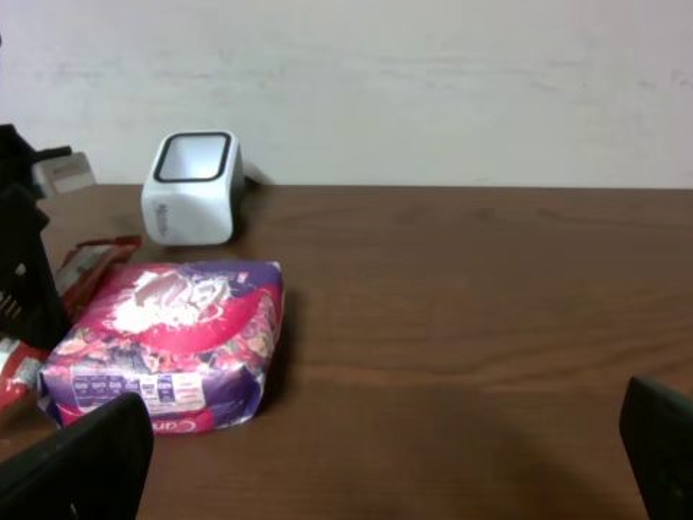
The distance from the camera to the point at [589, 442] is 26.9 centimeters.
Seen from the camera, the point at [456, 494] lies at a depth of 24.8 centimeters.
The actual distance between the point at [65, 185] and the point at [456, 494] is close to 30.5 centimeters.
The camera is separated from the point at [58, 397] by 27.1 centimeters.
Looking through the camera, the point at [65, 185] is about 31.3 centimeters away.
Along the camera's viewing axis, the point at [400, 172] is 59.4 centimeters out.
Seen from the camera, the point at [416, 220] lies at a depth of 52.0 centimeters.
